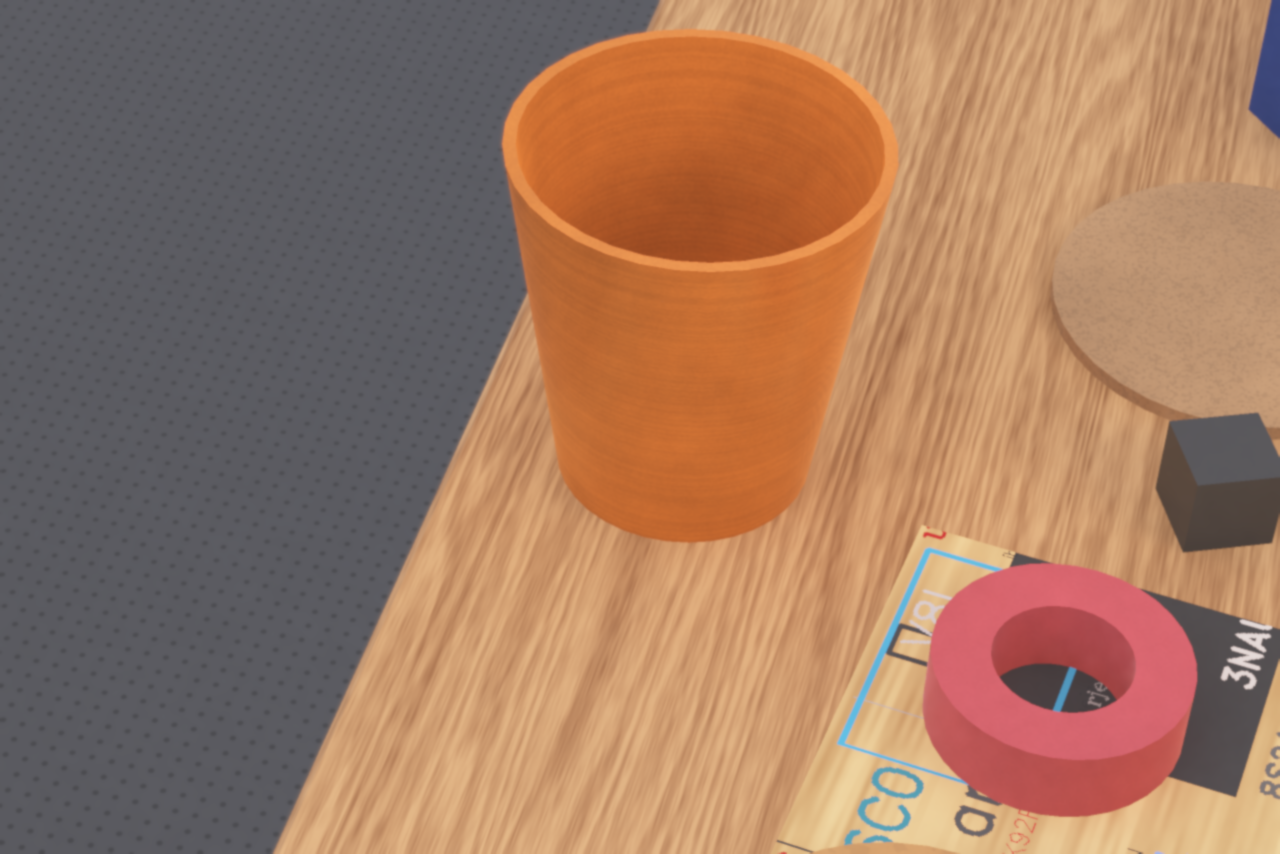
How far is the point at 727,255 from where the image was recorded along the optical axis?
723 mm

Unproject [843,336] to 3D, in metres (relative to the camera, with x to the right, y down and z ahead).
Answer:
(0.047, -0.021, 0.675)

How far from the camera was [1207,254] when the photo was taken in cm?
78.2

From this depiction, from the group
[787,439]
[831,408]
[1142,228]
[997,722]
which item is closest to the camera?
[997,722]

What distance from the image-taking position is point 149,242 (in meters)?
2.219

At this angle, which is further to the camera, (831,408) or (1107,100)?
(1107,100)

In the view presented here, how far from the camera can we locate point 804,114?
0.692 meters

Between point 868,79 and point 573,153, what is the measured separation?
172mm

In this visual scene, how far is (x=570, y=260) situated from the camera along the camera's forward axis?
641mm

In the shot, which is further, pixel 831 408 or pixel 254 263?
pixel 254 263

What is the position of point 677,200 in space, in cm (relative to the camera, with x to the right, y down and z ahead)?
(0.9, -5.5, 71.6)

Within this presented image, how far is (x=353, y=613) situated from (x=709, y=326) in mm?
1328

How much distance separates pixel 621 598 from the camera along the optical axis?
2.259 feet

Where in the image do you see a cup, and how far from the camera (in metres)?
(682,345), 0.647 metres

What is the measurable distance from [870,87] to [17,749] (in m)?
1.150

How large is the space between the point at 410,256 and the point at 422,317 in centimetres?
7.1

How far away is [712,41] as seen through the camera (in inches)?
27.21

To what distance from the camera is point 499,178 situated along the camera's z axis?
2289 millimetres
